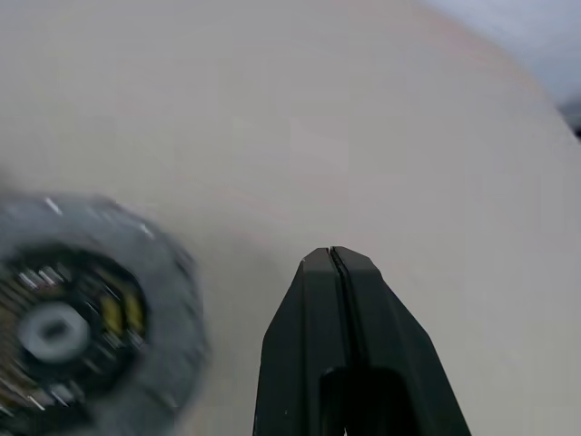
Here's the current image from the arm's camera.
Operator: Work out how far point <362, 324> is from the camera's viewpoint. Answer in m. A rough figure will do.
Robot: 0.06 m or so.
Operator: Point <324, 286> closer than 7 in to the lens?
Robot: Yep.
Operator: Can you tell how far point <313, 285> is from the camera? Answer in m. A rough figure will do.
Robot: Approximately 0.07 m.
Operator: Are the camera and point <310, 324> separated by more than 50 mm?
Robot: Yep.
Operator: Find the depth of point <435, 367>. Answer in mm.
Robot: Approximately 60 mm.
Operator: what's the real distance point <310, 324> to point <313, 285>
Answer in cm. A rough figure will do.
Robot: 1 cm
